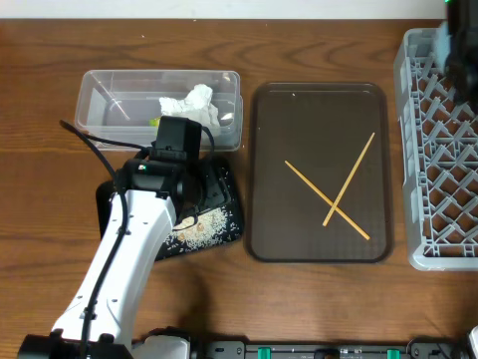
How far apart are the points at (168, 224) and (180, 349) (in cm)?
22.4
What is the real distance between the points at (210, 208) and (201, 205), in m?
0.017
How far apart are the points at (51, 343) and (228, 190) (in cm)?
37.7
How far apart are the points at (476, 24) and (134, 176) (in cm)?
44.0
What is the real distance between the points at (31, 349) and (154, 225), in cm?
16.4
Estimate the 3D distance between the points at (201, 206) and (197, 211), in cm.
1.3
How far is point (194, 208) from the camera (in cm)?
69.3
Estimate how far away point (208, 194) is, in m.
0.723
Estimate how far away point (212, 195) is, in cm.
72.2
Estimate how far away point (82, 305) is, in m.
0.431
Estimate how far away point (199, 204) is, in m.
0.697
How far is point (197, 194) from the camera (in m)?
0.670
